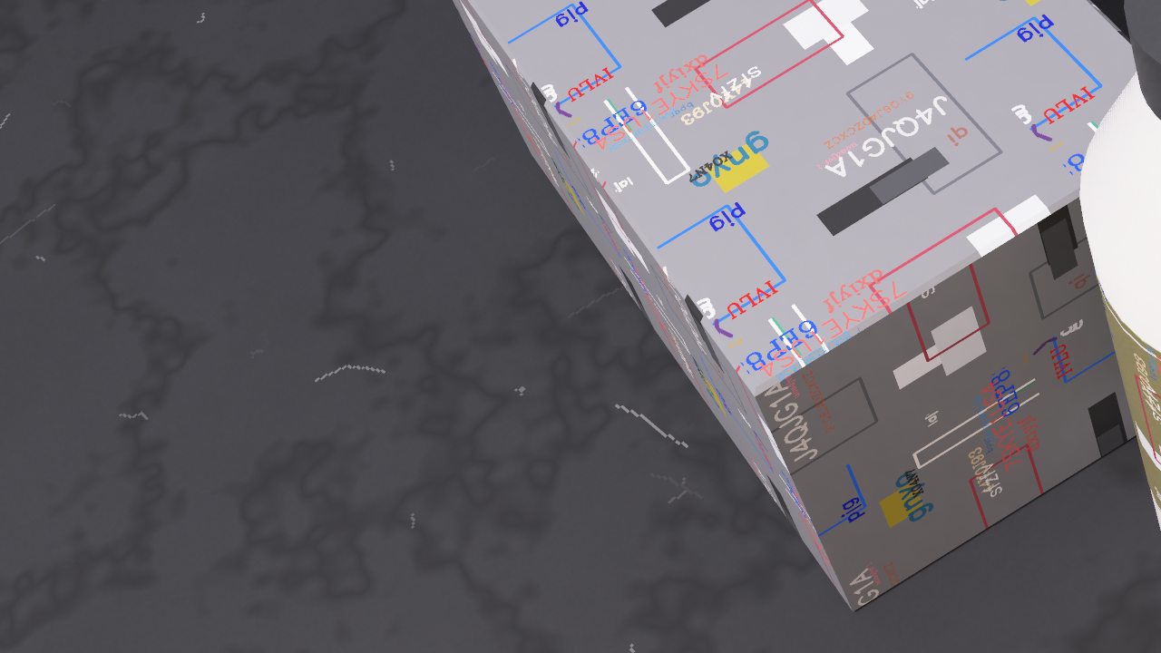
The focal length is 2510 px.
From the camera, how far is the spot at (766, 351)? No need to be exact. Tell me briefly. Its depth is about 368 millimeters.
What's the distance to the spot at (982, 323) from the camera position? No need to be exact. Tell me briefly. Maybe 378 millimeters.
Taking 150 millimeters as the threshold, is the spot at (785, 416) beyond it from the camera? Yes
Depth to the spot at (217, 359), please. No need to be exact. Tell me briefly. Its depth is about 492 millimeters.
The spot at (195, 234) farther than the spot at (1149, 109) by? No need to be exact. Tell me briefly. 190 millimeters.
